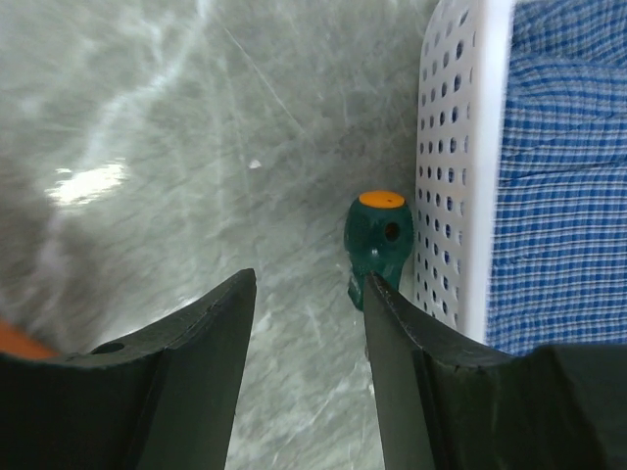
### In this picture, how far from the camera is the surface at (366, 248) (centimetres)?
18.1 centimeters

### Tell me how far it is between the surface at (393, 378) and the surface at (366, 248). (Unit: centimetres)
9.7 centimeters

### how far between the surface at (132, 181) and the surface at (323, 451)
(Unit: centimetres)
19.4 centimeters

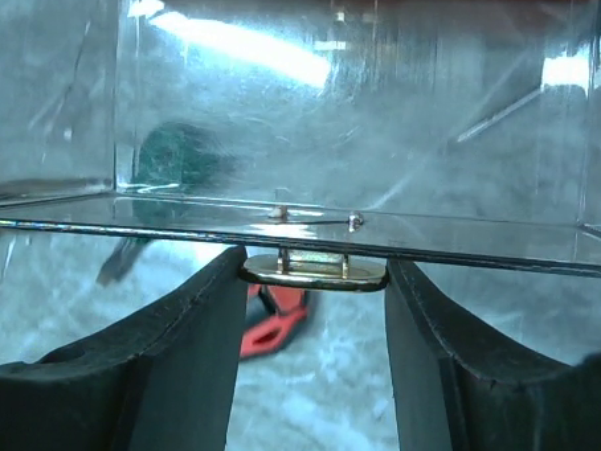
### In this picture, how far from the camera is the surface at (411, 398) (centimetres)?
9.6 centimeters

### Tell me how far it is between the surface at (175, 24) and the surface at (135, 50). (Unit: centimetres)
2.5 centimeters

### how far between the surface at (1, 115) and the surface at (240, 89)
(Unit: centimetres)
13.3 centimeters

